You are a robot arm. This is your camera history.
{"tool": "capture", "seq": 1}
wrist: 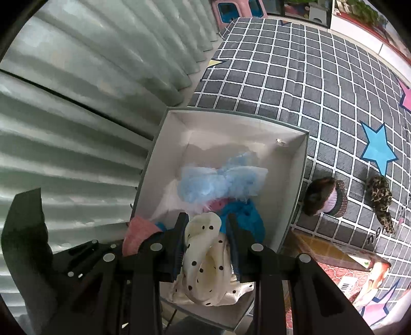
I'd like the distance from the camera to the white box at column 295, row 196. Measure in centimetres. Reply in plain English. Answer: In this image, the depth of the white box at column 295, row 196 is roughly 14.9 centimeters.
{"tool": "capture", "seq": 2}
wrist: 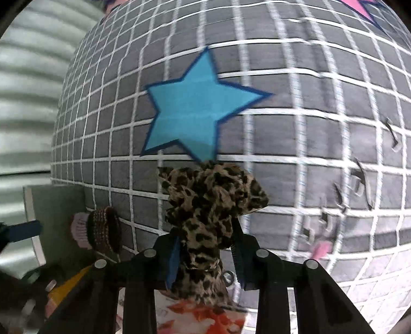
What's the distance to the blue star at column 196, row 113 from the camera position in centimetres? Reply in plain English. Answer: The camera is separated from the blue star at column 196, row 113 by 14.4 centimeters.
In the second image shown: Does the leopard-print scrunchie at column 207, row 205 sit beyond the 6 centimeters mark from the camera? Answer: Yes
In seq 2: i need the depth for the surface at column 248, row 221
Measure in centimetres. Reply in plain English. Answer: The camera is separated from the surface at column 248, row 221 by 12.5 centimeters.
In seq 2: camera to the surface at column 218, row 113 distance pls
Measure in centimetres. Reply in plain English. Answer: The surface at column 218, row 113 has a depth from the camera of 13.7 centimeters.
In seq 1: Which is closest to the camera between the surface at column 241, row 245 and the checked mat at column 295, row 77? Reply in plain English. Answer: Looking at the surface at column 241, row 245 and the checked mat at column 295, row 77, the camera sits closer to the surface at column 241, row 245.
